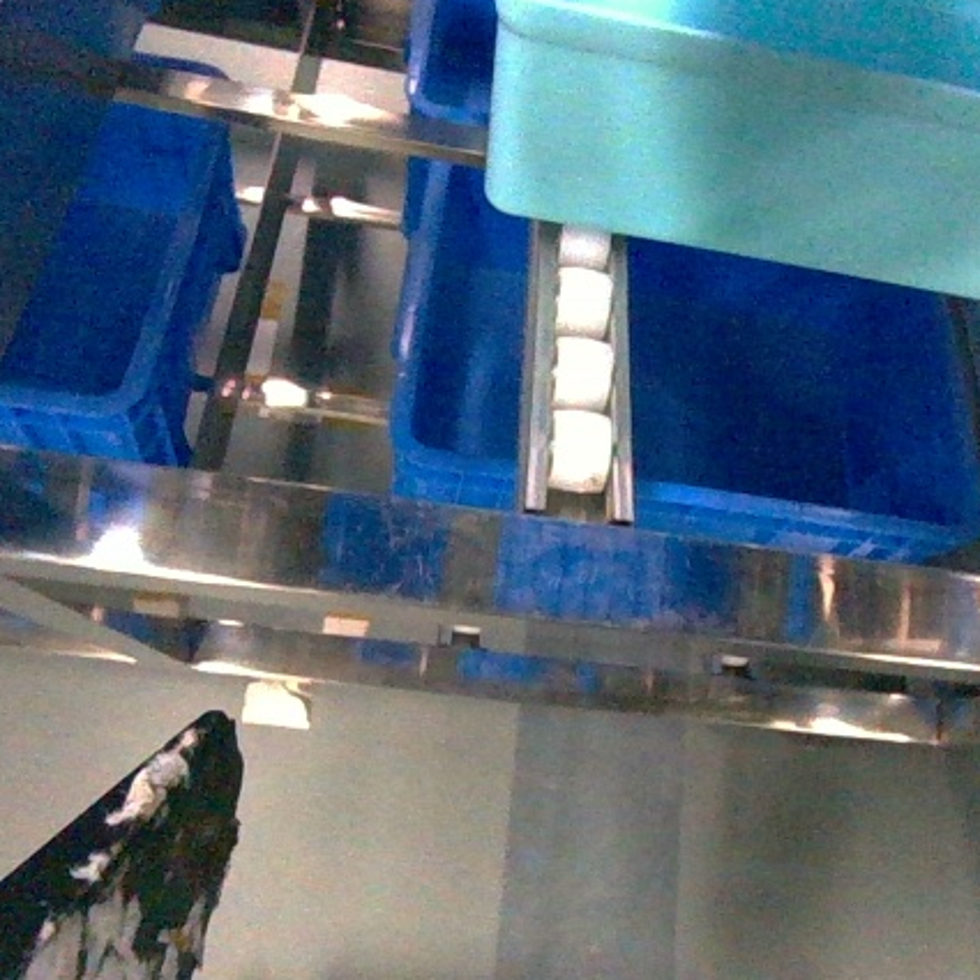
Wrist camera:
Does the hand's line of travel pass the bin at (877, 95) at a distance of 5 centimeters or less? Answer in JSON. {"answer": false}
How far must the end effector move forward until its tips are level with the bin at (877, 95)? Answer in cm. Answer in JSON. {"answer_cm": 26.8}
